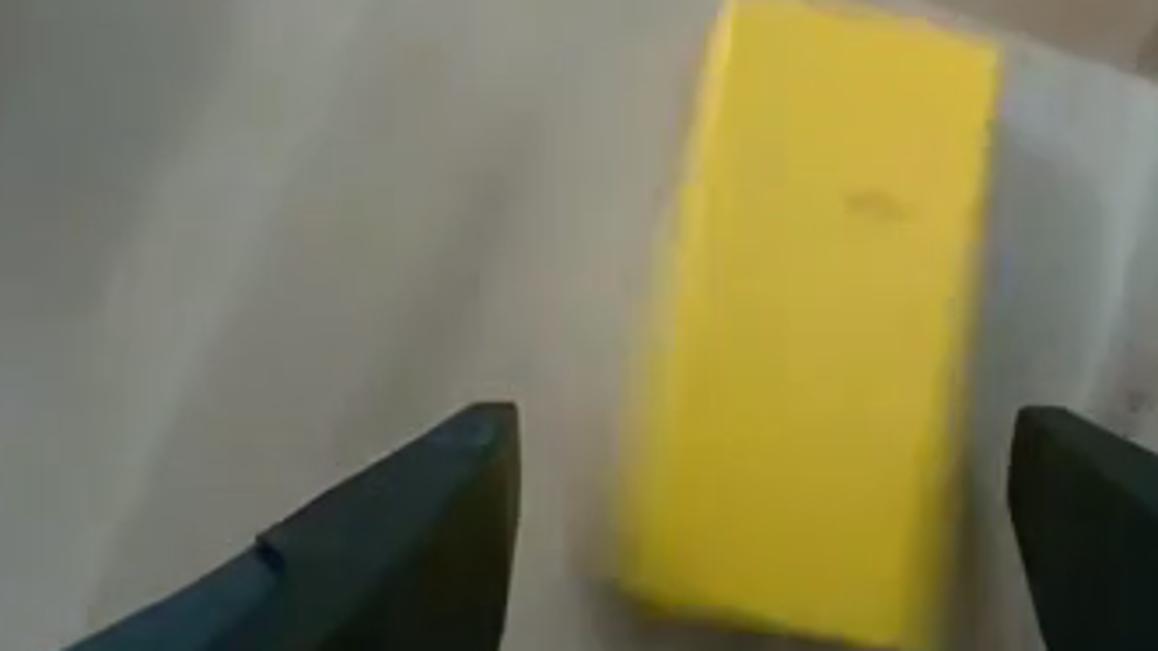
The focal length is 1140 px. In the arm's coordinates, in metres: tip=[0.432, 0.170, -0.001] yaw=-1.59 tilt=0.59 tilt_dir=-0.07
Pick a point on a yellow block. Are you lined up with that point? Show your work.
Yellow block: at (795, 425)
Where the gripper would land: (787, 463)
Gap right in the image ≈ 0.000 m
Gap up in the image ≈ 0.003 m
Image right, in the arm's axes = (cos(yaw), sin(yaw)) = (cos(-1.59), sin(-1.59)) = (-0.019, -1.000)
Image up, in the arm's axes = (-sin(yaw), cos(yaw)) = (1.000, -0.019)
Move = gap right · image right + gap up · image up = 0.000 · (-0.019, -1.000) + 0.003 · (1.000, -0.019) = (0.003, 0.000) m
New position = tip + move = (0.432, 0.170) + (0.003, 0.000) = (0.435, 0.170) m
Distance to move = √(0.003² + 0.000²) = 0.003 m
Lined up (within 0.02 m)? 0.003 < 0.02, so yes
